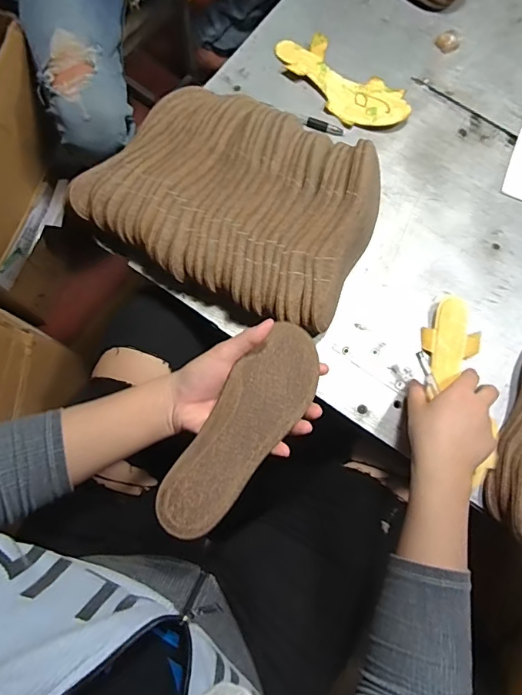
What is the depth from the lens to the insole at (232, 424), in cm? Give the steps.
Opposite edges: (310, 336), (161, 527)
Actual size parallel to the image plane ≈ 22.7 cm
Size in pixels = √((310 - 161)² + (527 - 336)²) = 242 px
Focal length ≈ 450 px
Distance = focal length × actual size / size in pixels = 450 × 22.7 / 242 = 42.2 cm
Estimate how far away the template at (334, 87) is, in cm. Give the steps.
Opposite edges: (277, 42), (397, 124)
Actual size parallel to the image plane ≈ 19.8 cm
Size in pixels = √((397 - 277)² + (124 - 42)²) = 145 px
Distance = focal length × actual size / size in pixels = 450 × 19.8 / 145 = 61.4 cm
